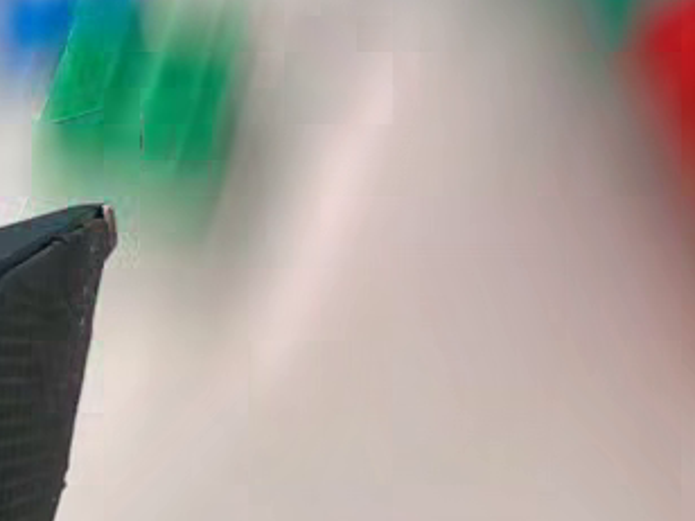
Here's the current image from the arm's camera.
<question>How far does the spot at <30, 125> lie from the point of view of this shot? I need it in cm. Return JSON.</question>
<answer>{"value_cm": 18.8}</answer>
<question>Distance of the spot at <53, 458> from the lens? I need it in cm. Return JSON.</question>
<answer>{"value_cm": 8.6}</answer>
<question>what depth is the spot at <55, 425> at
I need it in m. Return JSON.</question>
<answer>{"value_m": 0.087}</answer>
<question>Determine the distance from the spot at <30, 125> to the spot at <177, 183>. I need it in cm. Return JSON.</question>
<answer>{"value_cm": 3.5}</answer>
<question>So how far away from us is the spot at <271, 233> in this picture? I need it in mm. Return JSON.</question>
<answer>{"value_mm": 181}</answer>
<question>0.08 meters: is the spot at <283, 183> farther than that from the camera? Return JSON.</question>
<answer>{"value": true}</answer>
